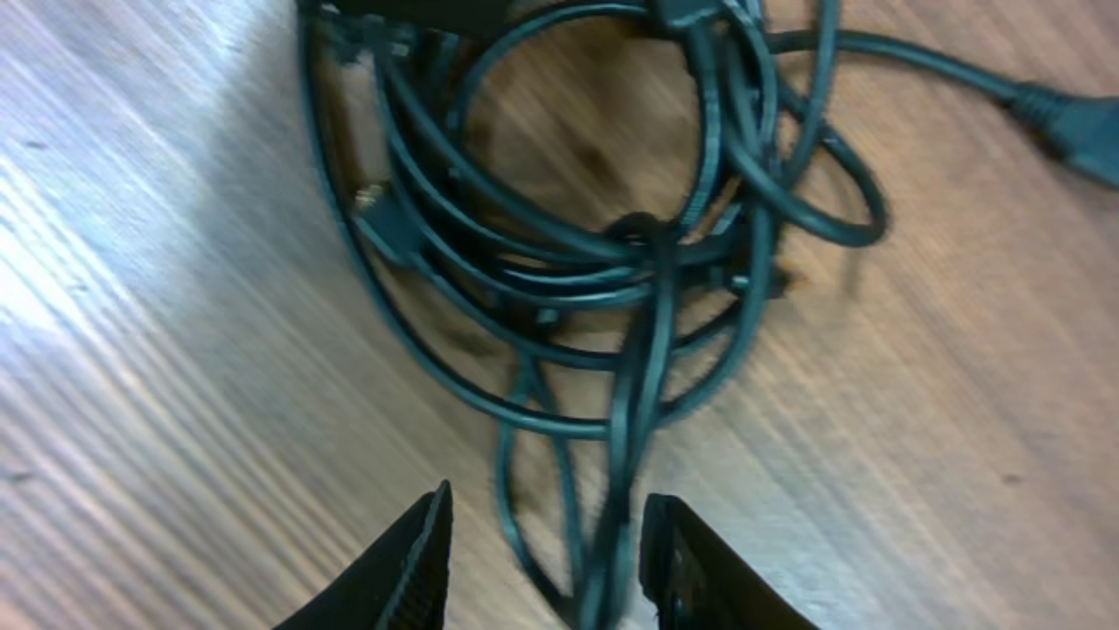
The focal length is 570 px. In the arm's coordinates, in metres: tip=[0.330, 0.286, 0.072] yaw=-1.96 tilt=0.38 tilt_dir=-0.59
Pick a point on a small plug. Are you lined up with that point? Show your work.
Small plug: at (1070, 121)
Where the gripper would land: (537, 426)
Error right in the image ≈ 0.154 m
Error up in the image ≈ 0.087 m
Image right, in the arm's axes = (cos(yaw), sin(yaw)) = (cos(-1.96), sin(-1.96)) = (-0.379, -0.925)
Image up, in the arm's axes = (-sin(yaw), cos(yaw)) = (0.925, -0.379)
Move = error right × image right + error up × image up = 0.154 × (-0.379, -0.925) + 0.087 × (0.925, -0.379) = (0.022, -0.175) m
Goal = tip + move = (0.330, 0.286) + (0.022, -0.175) = (0.352, 0.111) m
Distance to move = √(0.022² + (-0.175)²) = 0.176 m
Lined up (within 0.02 m)? 0.176 ≥ 0.02, so no
